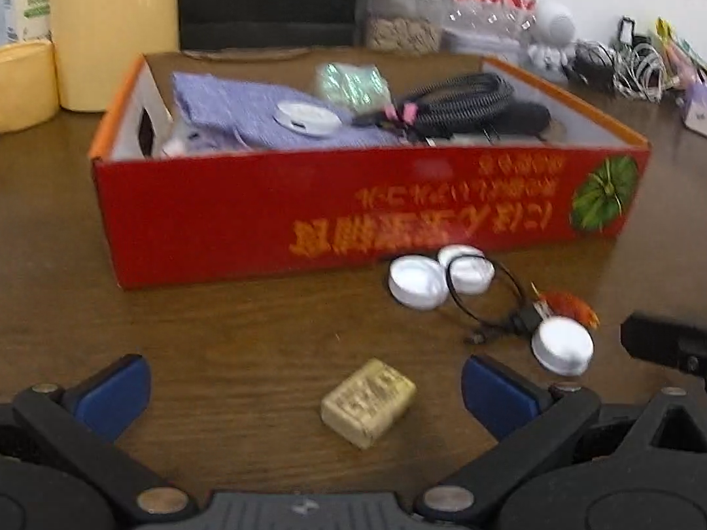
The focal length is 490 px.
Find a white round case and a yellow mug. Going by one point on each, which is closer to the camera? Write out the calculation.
White round case: pixel (306, 118), depth ≈ 29.3 cm
Yellow mug: pixel (5, 88), depth ≈ 39.9 cm
Depths: 29.3 < 39.9
Closer to the camera: white round case
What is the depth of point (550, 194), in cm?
25.6
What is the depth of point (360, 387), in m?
0.177
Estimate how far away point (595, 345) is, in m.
0.211
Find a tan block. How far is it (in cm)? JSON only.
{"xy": [368, 402], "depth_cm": 17.2}
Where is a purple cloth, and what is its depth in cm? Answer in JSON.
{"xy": [239, 114], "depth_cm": 26.9}
